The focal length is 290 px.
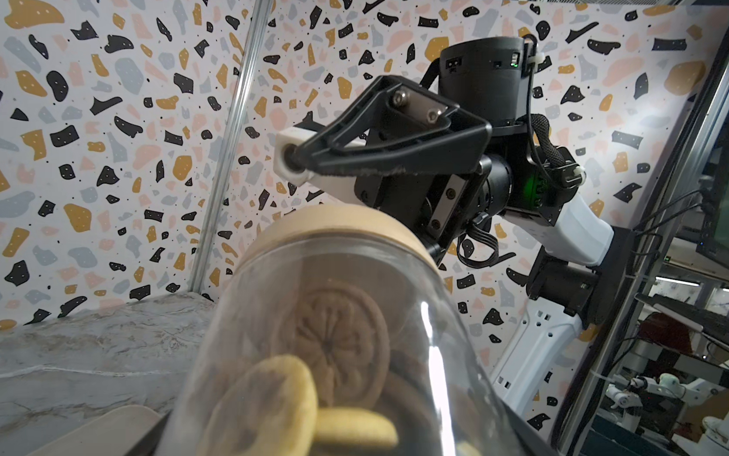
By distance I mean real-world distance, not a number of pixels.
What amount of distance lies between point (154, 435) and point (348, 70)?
86.1 cm

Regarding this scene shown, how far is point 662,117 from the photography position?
0.650m

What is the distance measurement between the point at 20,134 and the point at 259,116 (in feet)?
1.639

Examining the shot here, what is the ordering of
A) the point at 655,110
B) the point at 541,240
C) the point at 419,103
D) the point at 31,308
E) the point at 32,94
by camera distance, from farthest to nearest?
1. the point at 655,110
2. the point at 31,308
3. the point at 32,94
4. the point at 541,240
5. the point at 419,103

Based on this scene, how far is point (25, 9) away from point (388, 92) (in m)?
0.628

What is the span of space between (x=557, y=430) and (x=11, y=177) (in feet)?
3.596

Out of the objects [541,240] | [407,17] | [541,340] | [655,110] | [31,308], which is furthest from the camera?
[407,17]

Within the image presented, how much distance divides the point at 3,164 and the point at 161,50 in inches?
13.55

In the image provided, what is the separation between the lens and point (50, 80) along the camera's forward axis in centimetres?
45.4

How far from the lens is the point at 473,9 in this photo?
0.755 m

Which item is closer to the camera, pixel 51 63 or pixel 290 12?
pixel 51 63

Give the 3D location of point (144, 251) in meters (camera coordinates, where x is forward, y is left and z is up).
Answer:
(0.684, 0.545, -0.056)

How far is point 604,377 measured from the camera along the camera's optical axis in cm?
60.2

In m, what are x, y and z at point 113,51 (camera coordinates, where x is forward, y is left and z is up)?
(0.528, 0.469, 0.307)

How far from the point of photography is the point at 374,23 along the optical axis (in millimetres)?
795

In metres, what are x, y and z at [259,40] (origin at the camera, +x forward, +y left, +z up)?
(0.832, 0.299, 0.495)

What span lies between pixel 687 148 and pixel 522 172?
23.43 inches

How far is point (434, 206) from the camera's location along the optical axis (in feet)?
0.617

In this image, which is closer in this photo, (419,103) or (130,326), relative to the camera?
(419,103)

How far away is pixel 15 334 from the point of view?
17.17 inches

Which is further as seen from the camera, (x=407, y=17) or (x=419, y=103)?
(x=407, y=17)

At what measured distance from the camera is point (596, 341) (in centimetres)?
62.0

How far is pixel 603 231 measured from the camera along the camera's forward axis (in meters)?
0.393
